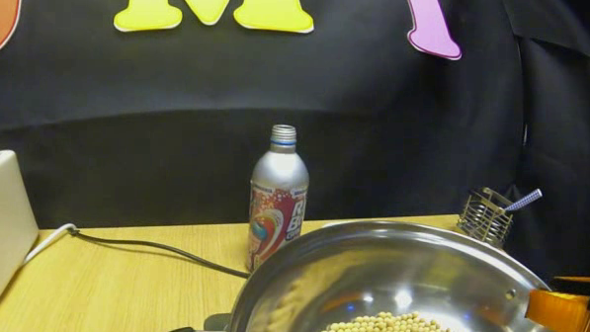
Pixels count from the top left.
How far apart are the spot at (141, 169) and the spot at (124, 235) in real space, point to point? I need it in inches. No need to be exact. 7 inches
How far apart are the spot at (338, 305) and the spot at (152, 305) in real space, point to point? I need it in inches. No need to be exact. 7 inches
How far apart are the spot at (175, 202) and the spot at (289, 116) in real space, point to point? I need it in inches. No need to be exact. 11 inches
